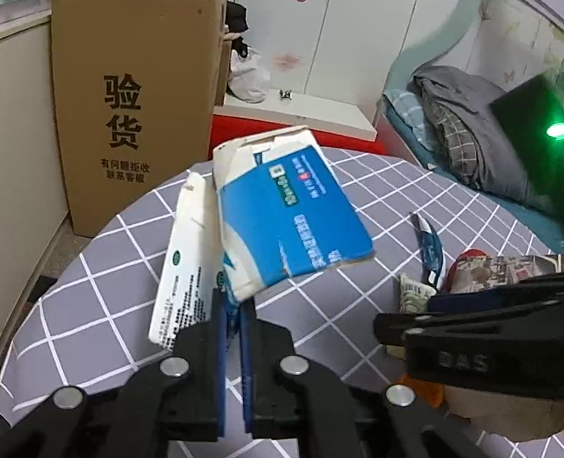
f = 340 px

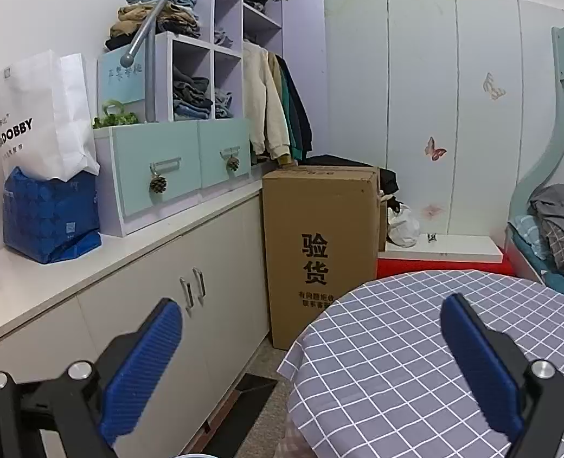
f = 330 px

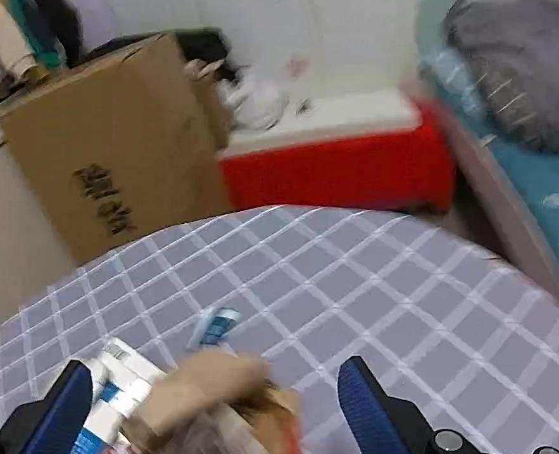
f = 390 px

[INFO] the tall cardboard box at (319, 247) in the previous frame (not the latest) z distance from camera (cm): 131.7
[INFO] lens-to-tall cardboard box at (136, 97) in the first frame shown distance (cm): 78.4
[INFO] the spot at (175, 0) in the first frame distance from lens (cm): 62.9
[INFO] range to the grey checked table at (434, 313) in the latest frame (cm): 24.2
